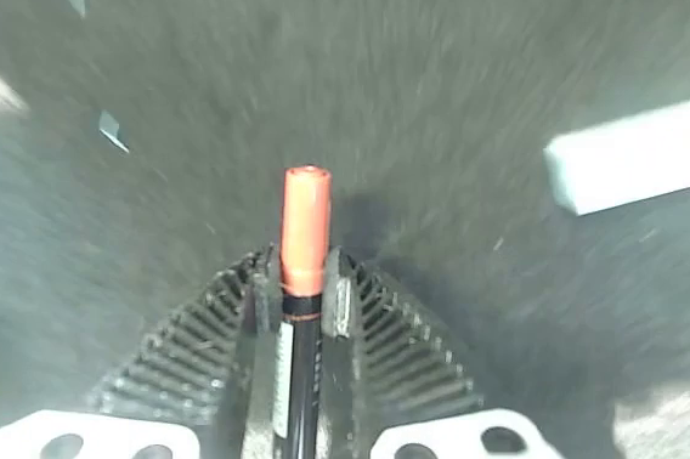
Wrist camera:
Question: Let me know the depth of the white block. No need to be exact.
Answer: 6 inches

Question: So how far away from us is the orange cap in this picture? No need to be exact.
Answer: 5 inches

